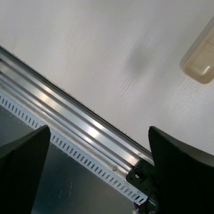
> Does the aluminium rail seen at x=70, y=120 lie on the left-hand or right-hand side of the gripper?
left
> How far must the fingertips go to be at the flat beige plastic strip seen at x=210, y=49, in cm? Roughly is fine. Just the number.
23
> Tool tip moves 30 cm along its heading. Still short of the aluminium rail seen at x=70, y=120 afterwards?
No
